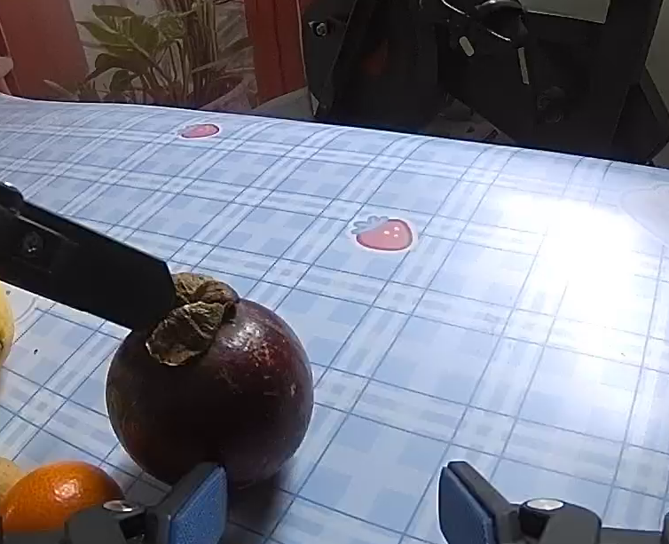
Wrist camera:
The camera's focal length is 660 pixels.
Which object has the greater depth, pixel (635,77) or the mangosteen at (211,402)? Pixel (635,77)
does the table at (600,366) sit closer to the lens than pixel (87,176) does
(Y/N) Y
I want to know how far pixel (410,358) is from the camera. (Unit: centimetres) Roughly 22.3 centimetres
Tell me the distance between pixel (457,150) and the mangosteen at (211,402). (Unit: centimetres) Roughly 23.3 centimetres
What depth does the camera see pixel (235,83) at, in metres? Roughly 1.090 metres
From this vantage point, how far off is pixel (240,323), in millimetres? Roughly 162 millimetres
